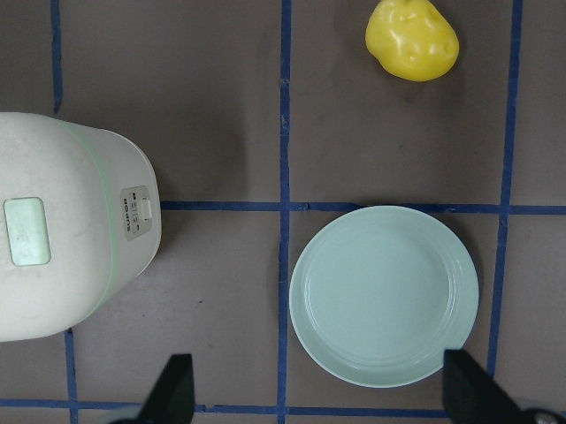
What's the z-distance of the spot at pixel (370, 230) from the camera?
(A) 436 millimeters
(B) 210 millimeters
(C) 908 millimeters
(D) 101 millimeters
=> (A)
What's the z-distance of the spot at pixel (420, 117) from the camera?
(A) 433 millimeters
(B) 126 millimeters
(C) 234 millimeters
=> (A)
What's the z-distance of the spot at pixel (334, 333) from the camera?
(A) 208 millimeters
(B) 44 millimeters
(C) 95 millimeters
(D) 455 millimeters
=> (D)
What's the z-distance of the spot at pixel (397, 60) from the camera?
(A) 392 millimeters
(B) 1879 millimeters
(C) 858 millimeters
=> (A)
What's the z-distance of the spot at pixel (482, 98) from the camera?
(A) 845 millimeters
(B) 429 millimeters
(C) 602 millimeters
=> (B)
